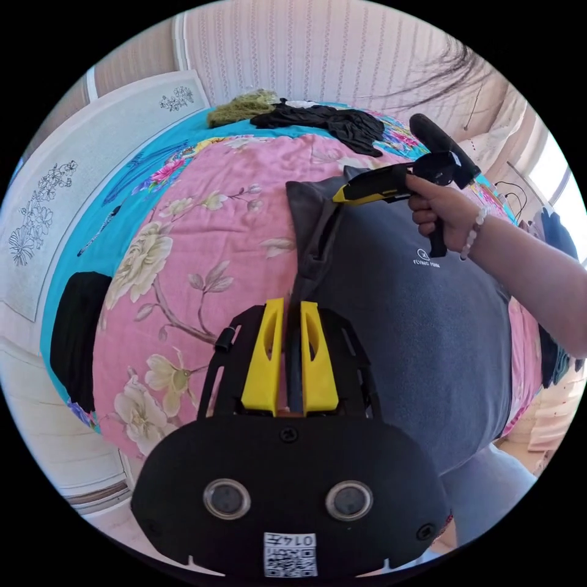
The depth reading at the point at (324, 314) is 10.6cm.
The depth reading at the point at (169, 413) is 14.4cm.
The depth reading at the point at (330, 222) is 23.7cm.
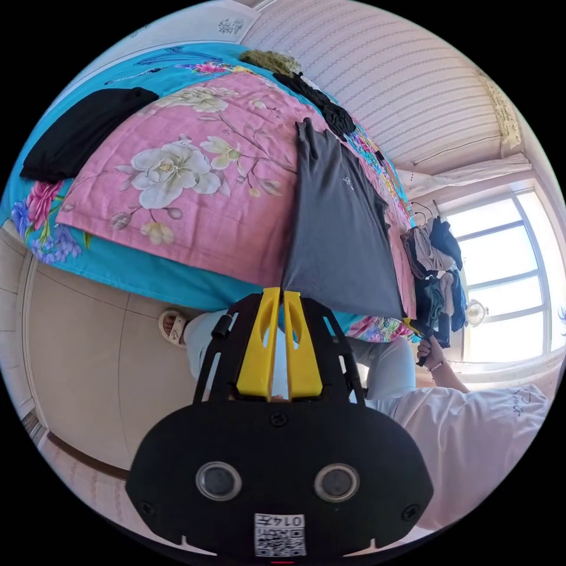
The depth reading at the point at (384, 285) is 45.9cm.
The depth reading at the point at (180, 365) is 56.3cm.
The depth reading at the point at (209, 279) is 21.7cm.
